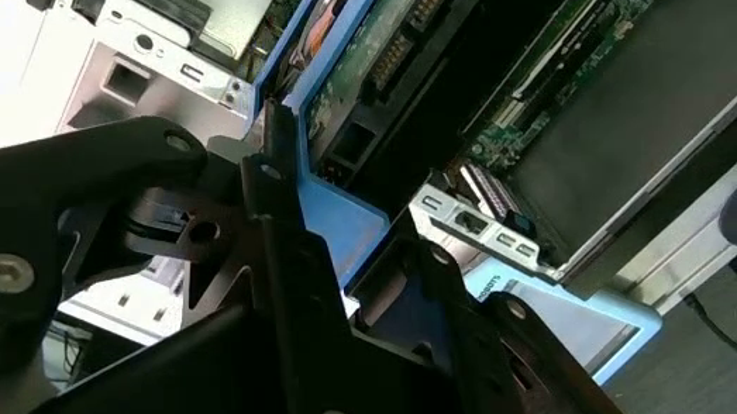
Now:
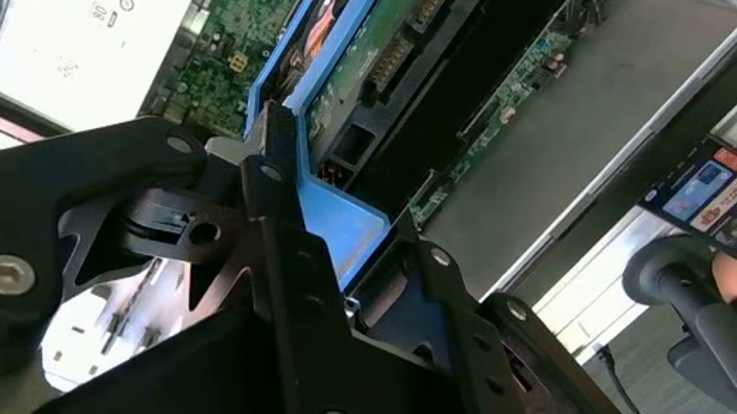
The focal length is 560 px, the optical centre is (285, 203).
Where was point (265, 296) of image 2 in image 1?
on the gripper
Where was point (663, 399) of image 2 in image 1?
[690, 379]
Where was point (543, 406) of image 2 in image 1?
on the gripper
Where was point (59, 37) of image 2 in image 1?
out of view
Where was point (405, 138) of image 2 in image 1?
moved
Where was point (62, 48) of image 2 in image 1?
out of view
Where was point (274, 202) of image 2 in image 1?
on the gripper
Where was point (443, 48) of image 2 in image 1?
moved
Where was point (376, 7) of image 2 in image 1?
moved
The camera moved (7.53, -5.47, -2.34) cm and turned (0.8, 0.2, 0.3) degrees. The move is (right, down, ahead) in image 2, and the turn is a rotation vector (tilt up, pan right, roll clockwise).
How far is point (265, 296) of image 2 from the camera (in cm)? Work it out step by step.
Same point in image 1: it moves with the camera, so can't triangulate
Depth ≈ 8.2 cm
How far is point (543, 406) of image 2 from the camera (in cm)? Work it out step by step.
Same point in image 1: it moves with the camera, so can't triangulate
Depth ≈ 10.3 cm
